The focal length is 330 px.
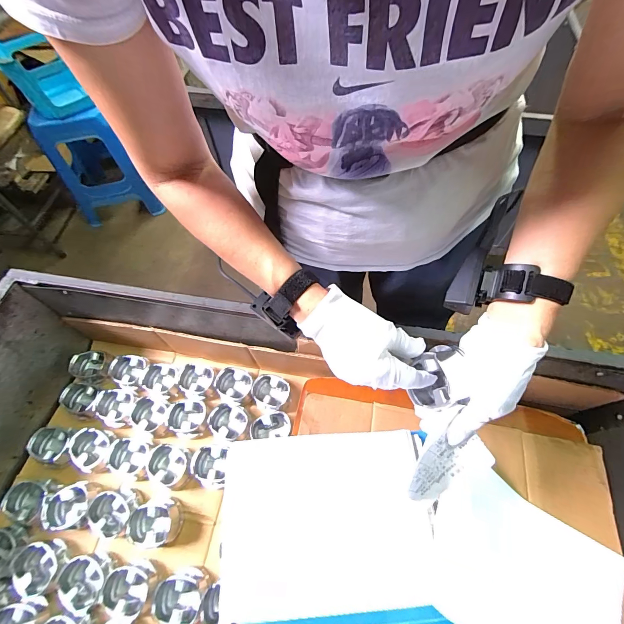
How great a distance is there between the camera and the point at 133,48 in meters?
0.224

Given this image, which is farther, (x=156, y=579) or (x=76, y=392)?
(x=76, y=392)

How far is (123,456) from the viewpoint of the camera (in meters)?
0.619

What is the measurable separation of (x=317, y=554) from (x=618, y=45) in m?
0.630

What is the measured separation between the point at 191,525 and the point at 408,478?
38.6 cm

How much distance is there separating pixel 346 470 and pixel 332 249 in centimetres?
38.6

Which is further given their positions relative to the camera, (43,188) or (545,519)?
(43,188)

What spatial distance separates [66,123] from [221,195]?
1341 mm

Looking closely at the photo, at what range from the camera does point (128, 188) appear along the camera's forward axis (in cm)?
150.4

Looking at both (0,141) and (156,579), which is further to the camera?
(0,141)

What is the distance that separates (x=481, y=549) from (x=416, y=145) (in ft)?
1.783

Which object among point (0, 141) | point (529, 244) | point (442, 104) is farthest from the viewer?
point (0, 141)

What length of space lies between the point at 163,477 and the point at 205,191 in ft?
1.690

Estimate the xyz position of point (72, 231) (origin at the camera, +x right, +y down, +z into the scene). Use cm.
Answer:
(-110.5, -37.1, 152.5)

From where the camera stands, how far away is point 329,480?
1.811 feet

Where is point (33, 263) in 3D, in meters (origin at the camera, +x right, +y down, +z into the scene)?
(-1.194, -0.207, 1.417)

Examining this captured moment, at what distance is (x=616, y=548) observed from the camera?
0.492 metres

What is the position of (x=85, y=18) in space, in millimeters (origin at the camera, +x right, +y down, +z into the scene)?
(-134, -173, 196)

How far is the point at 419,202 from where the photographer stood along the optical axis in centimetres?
31.9

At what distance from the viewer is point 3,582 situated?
1.721 feet

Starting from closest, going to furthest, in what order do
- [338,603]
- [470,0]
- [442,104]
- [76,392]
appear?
[470,0], [442,104], [338,603], [76,392]

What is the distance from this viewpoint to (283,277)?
0.346m

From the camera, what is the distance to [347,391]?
62.7 cm
